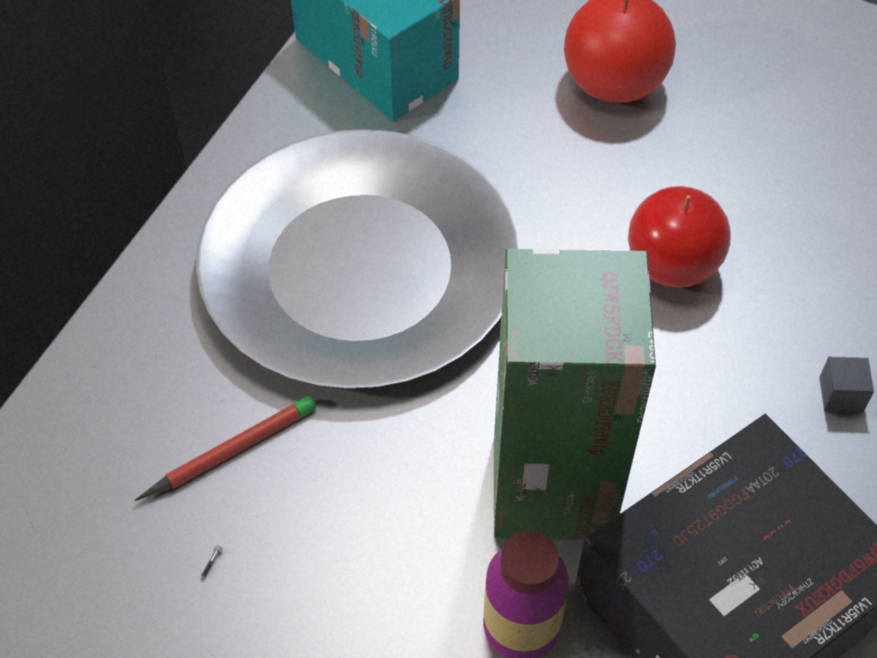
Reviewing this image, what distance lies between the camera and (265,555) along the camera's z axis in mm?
798

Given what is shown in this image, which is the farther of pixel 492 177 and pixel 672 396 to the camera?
pixel 492 177

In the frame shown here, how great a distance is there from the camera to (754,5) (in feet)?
3.485

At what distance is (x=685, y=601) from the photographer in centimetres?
70.8

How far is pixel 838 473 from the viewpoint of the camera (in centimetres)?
82.8

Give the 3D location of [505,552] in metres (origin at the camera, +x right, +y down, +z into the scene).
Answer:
(0.035, 0.117, 0.701)

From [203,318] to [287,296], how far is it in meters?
0.058

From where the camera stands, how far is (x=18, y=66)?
1340mm

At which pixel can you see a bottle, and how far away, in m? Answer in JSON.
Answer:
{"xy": [525, 596], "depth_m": 0.703}

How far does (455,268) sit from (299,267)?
106mm

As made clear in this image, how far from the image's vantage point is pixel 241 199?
3.052ft

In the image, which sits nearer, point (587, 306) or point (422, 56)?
point (587, 306)

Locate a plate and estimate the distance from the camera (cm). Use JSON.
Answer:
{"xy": [356, 258], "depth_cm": 91.7}

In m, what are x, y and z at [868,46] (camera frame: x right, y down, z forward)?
(0.332, -0.218, 1.036)

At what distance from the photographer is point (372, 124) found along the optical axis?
99.2 cm

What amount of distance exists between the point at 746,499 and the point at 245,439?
305 millimetres

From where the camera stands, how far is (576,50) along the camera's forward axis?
962mm

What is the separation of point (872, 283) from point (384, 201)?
33.9cm

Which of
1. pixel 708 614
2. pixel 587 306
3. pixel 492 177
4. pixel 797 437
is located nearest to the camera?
pixel 587 306
